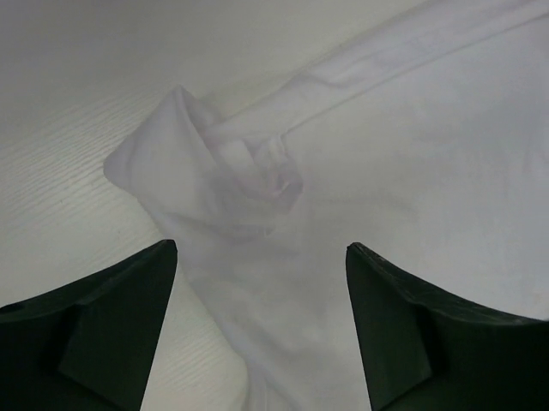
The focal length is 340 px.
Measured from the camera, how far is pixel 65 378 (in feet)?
0.231

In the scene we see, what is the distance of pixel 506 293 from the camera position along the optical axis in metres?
0.318

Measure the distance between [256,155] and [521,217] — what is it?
257 millimetres

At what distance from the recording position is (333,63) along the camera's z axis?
0.251 meters

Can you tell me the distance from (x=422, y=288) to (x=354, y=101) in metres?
0.200

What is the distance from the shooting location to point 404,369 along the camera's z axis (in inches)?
3.18

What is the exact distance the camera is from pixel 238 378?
0.882ft

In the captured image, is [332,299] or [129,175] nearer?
[129,175]

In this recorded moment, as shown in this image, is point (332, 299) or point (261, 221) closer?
point (261, 221)

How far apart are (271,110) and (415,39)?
0.130 meters

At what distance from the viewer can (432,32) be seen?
26.4 centimetres

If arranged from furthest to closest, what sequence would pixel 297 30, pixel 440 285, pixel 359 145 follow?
pixel 440 285, pixel 359 145, pixel 297 30

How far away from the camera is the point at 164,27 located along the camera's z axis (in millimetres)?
223

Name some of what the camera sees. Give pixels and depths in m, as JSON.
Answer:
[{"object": "twisted knot", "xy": [244, 184], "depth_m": 0.249}]

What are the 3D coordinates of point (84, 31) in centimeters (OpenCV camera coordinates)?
(-12.0, -11.6, 21.4)

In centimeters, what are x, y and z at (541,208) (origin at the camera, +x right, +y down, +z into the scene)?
(25.6, -0.2, 31.3)

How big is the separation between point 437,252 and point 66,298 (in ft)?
0.948

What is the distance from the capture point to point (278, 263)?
0.263 metres
